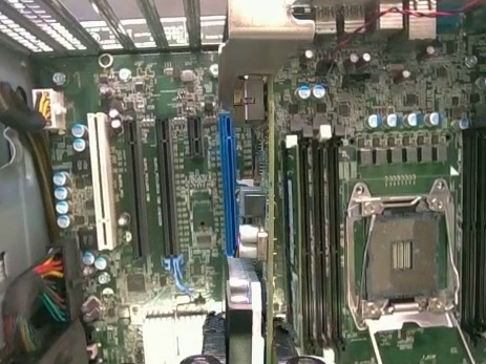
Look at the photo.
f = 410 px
* **the gpu at [245, 308] compared to the empty processor socket at [402, 252], nearer:** the gpu
* **the empty processor socket at [402, 252] width, estimated:** 2.0 in
* **the gpu at [245, 308]–the empty processor socket at [402, 252] distance:** 7.6 in
